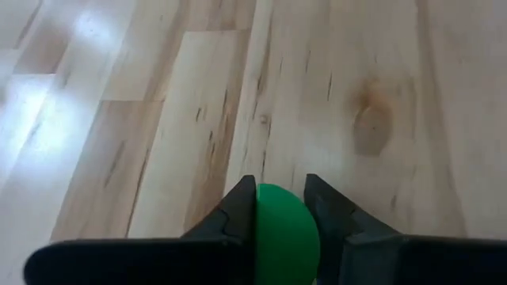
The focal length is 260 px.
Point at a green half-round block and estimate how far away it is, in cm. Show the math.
Position in the image: (287, 250)
Edge pixels: (256, 234), (317, 235)
Size in pixels = √((317 - 256)² + (235 - 234)²) = 61 px
Real size ≈ 1.9 cm
Distance from the camera = focal length × real size / size in pixels = 260 × 1.9 / 61 = 8.1 cm
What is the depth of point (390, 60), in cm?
12.6
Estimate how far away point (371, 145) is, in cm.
11.4
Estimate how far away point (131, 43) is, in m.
0.164
